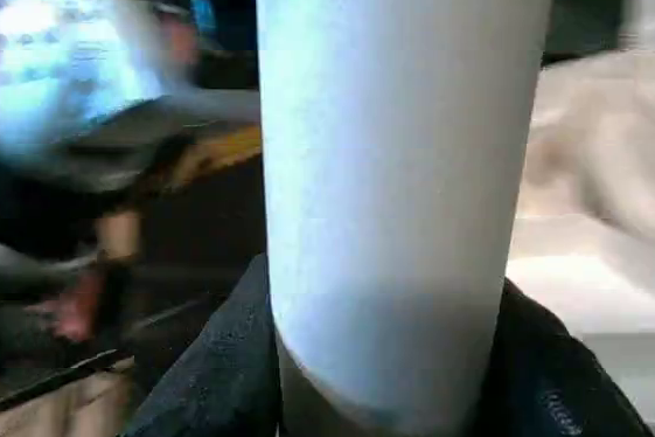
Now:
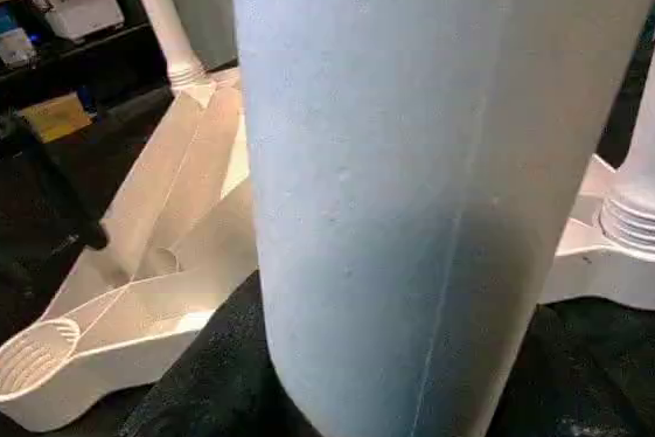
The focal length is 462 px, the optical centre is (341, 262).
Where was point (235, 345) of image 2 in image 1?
on the gripper
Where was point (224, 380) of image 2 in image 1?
on the gripper
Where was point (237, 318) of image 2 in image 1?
on the gripper
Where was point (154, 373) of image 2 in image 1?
hidden
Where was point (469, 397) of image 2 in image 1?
on the gripper
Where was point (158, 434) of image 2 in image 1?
on the gripper
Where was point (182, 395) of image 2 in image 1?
on the gripper
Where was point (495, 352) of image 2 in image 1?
on the gripper
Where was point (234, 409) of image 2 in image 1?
on the gripper
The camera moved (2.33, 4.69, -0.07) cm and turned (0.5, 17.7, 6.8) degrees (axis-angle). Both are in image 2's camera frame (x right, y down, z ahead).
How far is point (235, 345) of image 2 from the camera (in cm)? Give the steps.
In image 1: it moves with the camera, so can't triangulate
Depth ≈ 7.1 cm
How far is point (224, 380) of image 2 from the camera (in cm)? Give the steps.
In image 1: it moves with the camera, so can't triangulate
Depth ≈ 6.5 cm
